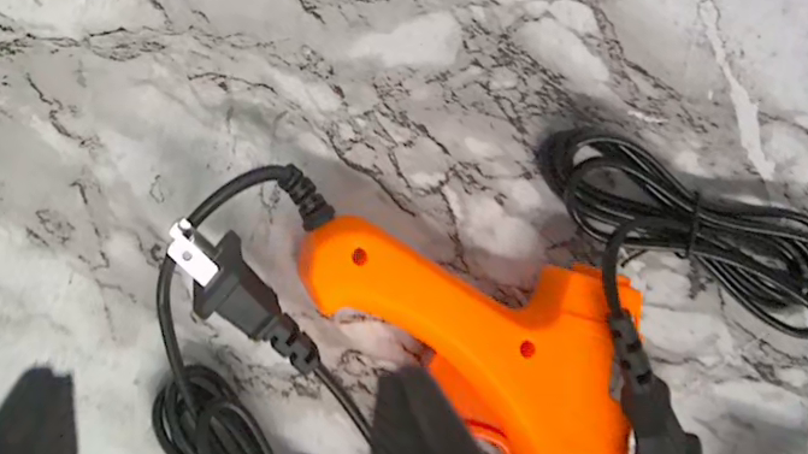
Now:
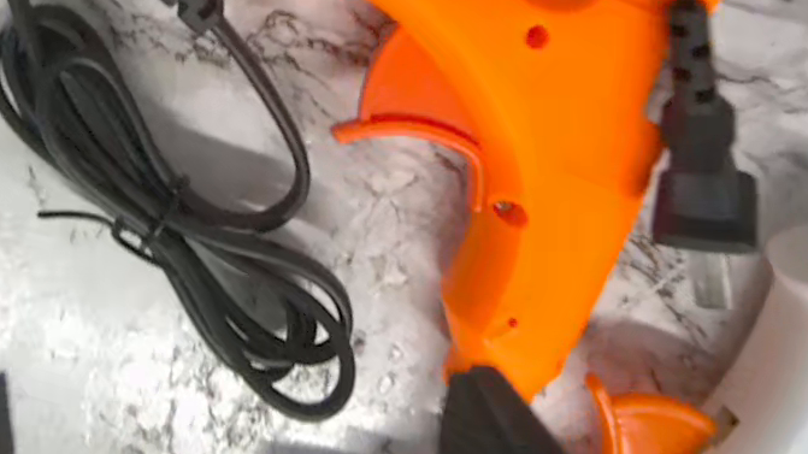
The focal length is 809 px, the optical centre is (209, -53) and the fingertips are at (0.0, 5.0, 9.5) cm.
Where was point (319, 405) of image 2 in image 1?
out of view
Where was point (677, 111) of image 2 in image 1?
[629, 392]
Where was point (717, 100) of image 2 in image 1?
[653, 380]
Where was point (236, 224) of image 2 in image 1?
out of view
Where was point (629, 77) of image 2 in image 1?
[594, 371]
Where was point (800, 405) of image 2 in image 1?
out of view
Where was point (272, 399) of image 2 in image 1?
out of view
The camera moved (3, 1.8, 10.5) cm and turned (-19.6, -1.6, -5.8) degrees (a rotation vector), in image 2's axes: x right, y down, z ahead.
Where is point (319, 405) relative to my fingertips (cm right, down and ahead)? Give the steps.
In image 1: out of view, so can't triangulate
Depth ≈ 18.6 cm
Right of the camera ≈ 2.5 cm
Down from the camera ≈ 9.8 cm
Offset = (right, down, depth) − fingertips = (2.5, 9.8, 18.6) − (0.0, 5.0, 9.5) = (2.5, 4.8, 9.1) cm
Between the fingers? no
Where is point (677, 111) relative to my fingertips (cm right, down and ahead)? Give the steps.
In image 1: (629, 392)
Lens distortion: small, but non-square pixels can throw off triangulation
Depth ≈ 16.2 cm
Right of the camera ≈ 9.3 cm
Down from the camera ≈ 3.0 cm
Offset = (right, down, depth) − fingertips = (9.3, 3.0, 16.2) − (0.0, 5.0, 9.5) = (9.3, -2.0, 6.7) cm
Between the fingers? no
